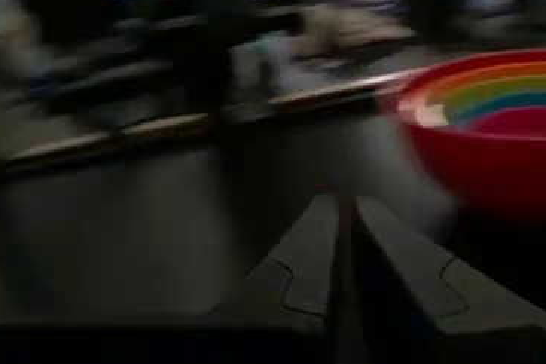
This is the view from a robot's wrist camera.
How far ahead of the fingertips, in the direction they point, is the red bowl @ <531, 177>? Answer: Around 197 millimetres forward.
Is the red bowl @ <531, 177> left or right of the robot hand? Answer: Right, judging by the image.
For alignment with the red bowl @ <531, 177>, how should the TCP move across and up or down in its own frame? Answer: It's 147 millimetres right and 86 millimetres down.
